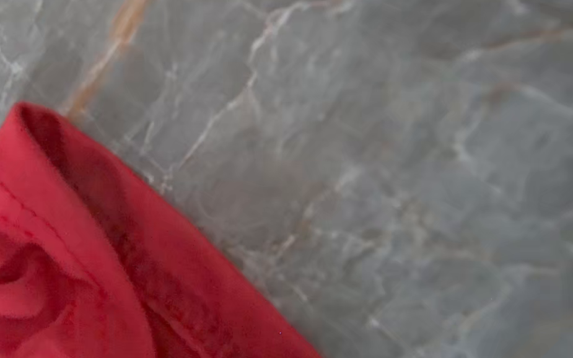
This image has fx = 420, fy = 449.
Give the depth of the surface at (218,77) relative to the camera.
0.090 m
What distance separates the surface at (83,327) from the camera?
0.086 m
Kindly provide the distance between the surface at (170,3) and the surface at (302,134).
0.039 m
What's the length of the vector from the surface at (83,327) to the surface at (48,0)?
0.075 m
camera to the surface at (302,134) distance pls
0.089 m
How far away from the viewer does the surface at (386,135) sit?
0.088 m
Range to the surface at (488,8)?
0.087 m
